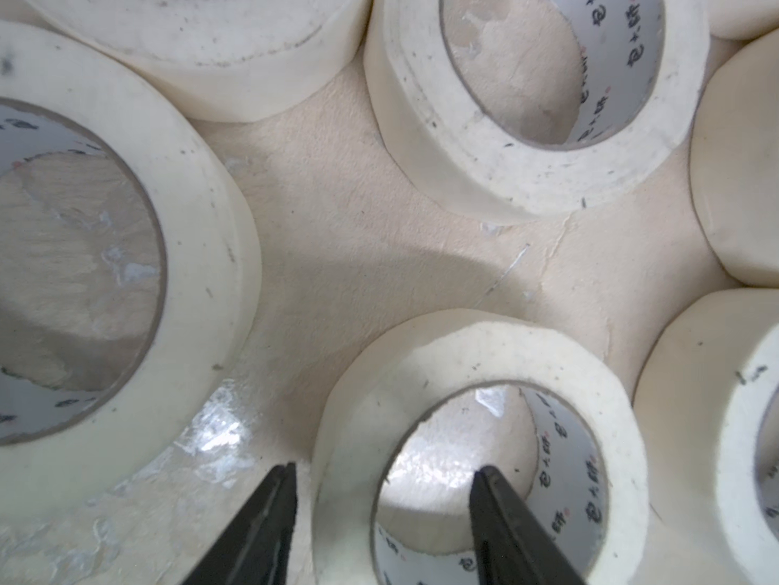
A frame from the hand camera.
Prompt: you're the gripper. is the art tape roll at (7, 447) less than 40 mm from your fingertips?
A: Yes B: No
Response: B

